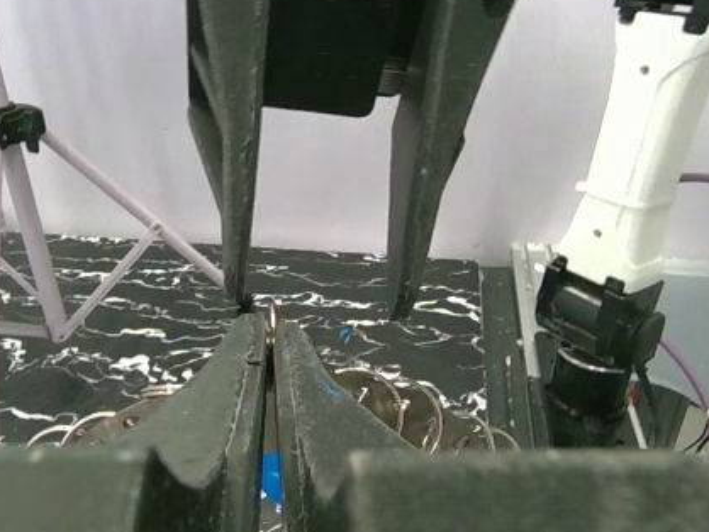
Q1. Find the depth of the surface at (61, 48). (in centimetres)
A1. Roughly 79 cm.

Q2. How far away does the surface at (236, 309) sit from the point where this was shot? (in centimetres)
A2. 75 cm.

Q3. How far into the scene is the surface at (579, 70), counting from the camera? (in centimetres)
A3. 76 cm, roughly.

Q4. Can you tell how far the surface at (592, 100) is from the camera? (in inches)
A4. The camera is 30 in from the surface at (592, 100).

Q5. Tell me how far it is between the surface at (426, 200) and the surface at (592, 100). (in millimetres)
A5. Just about 675 mm.

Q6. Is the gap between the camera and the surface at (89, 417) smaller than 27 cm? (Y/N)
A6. N

